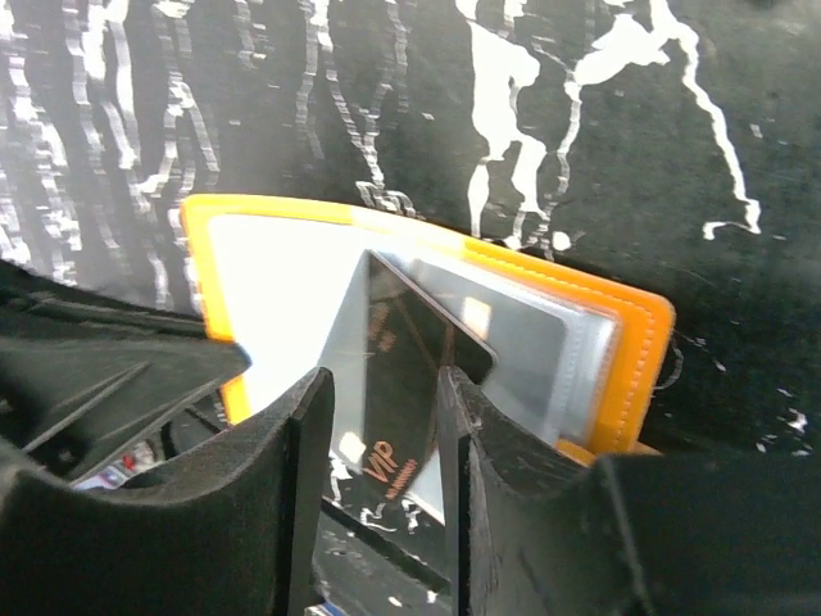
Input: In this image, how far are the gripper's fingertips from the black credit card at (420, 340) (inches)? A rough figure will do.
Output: 1 inch
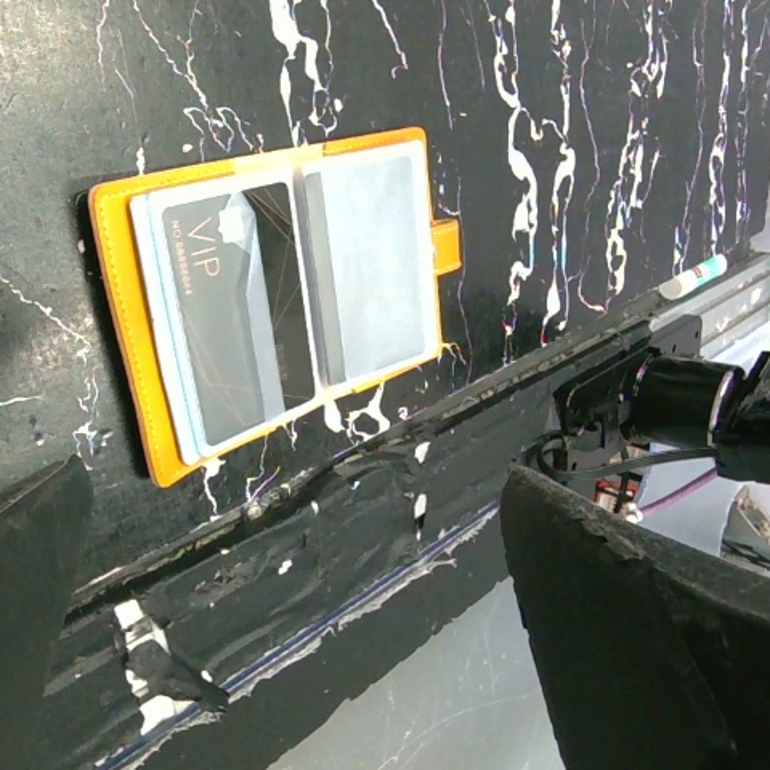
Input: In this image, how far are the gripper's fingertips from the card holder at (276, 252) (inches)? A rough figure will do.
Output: 5 inches
